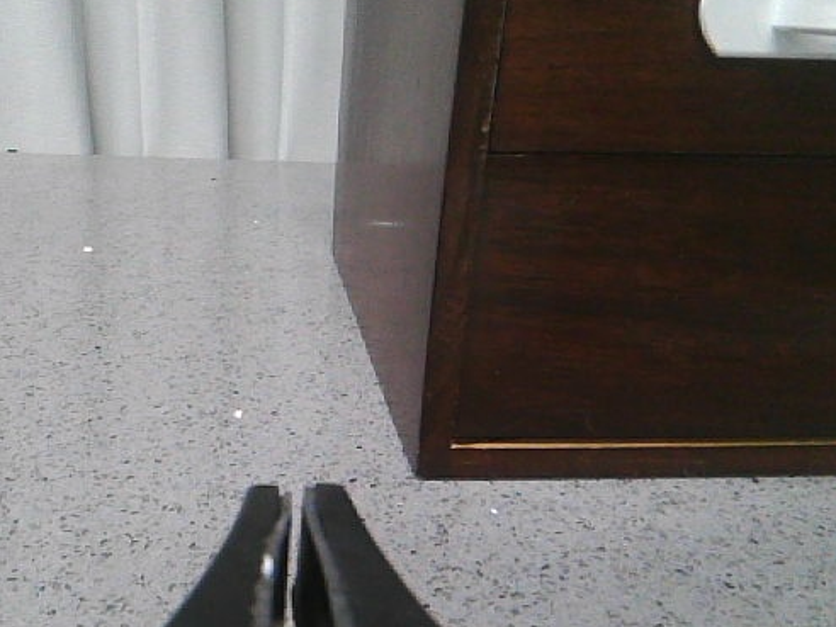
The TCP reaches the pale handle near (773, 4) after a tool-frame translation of 0.133 metres right, 0.068 metres up and 0.148 metres forward.
